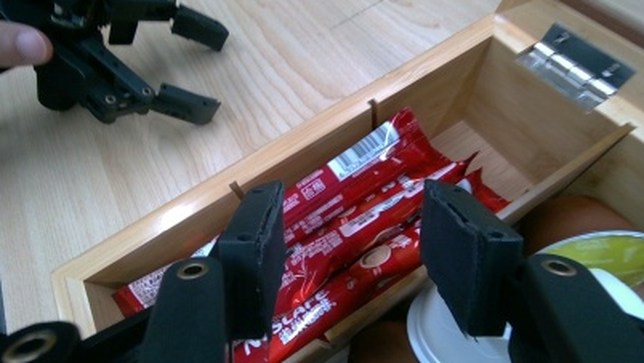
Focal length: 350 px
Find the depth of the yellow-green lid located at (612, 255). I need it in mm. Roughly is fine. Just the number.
130
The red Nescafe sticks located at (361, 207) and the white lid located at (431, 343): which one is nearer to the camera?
white lid
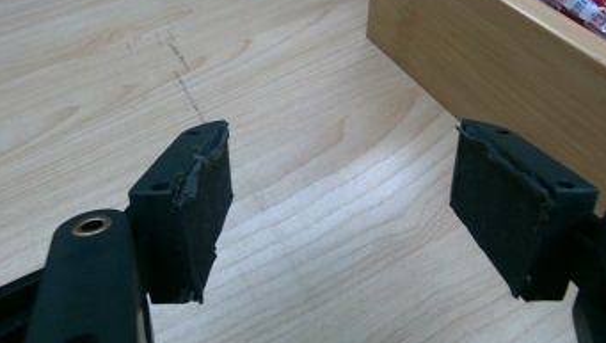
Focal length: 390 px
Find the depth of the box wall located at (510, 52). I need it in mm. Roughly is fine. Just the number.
164
